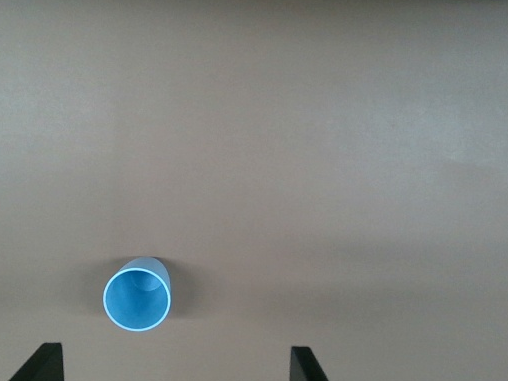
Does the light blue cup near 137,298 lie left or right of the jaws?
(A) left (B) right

A

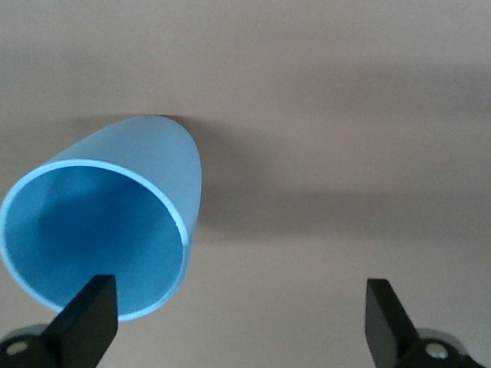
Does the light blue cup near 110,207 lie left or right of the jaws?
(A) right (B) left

B

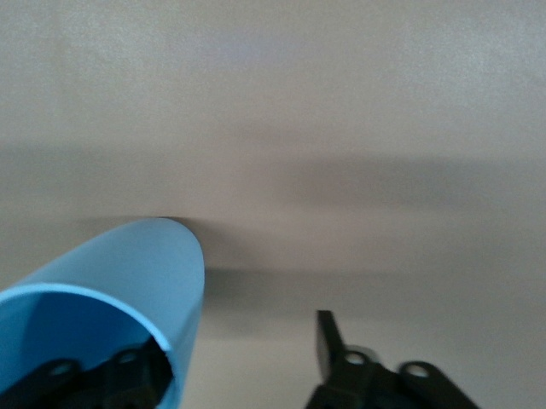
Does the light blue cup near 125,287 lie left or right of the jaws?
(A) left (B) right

A

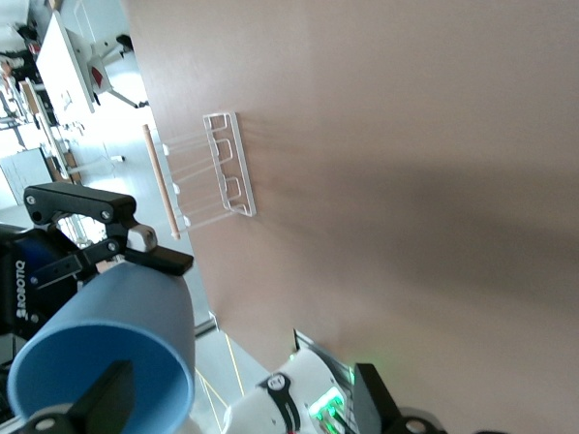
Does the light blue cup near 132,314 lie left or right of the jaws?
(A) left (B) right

A

